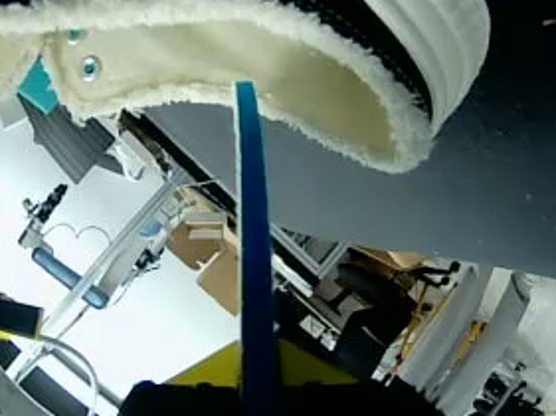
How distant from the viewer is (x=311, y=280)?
4.884ft

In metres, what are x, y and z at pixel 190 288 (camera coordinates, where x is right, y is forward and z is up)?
(-0.678, 3.188, -0.636)

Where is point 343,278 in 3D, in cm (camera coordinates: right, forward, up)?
(40.4, 252.7, -43.5)

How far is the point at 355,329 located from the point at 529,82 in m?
2.411

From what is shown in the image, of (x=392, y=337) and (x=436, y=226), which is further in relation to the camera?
(x=392, y=337)

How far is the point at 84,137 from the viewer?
292.5 centimetres

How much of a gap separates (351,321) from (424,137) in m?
2.438

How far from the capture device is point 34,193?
10.002ft

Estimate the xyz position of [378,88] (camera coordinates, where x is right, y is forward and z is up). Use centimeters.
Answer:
(2.7, 10.4, 3.1)

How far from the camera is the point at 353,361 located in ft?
7.848

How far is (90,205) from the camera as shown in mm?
3051

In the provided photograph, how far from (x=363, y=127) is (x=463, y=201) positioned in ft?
0.358

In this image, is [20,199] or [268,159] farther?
[20,199]

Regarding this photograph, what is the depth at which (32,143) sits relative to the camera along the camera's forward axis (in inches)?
119.13

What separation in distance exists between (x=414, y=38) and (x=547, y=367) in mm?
3454

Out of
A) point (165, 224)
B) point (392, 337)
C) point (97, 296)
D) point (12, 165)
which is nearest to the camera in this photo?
point (97, 296)

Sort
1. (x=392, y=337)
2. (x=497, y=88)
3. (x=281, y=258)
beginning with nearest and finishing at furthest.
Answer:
(x=497, y=88), (x=281, y=258), (x=392, y=337)

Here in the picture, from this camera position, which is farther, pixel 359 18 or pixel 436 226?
pixel 436 226

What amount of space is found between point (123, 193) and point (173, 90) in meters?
3.186

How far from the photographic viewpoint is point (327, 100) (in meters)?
0.144

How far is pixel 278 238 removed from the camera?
4.848ft

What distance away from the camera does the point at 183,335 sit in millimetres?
3220

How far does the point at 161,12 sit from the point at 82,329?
350.3 centimetres
